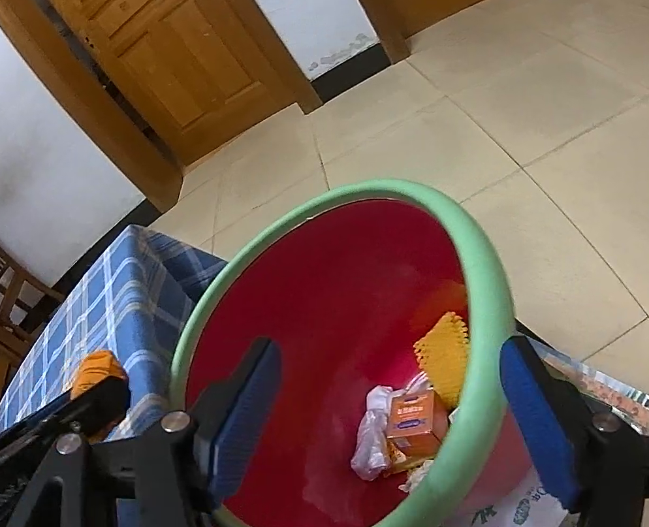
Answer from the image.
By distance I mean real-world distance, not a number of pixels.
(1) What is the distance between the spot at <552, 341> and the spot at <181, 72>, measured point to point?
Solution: 6.3 feet
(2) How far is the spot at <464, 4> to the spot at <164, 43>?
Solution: 4.9 feet
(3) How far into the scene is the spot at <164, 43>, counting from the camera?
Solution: 5.3 feet
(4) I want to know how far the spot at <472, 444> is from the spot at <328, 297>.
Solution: 0.7 feet
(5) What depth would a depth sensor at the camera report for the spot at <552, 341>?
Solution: 2.0 feet
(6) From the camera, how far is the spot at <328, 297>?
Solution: 1.2 feet
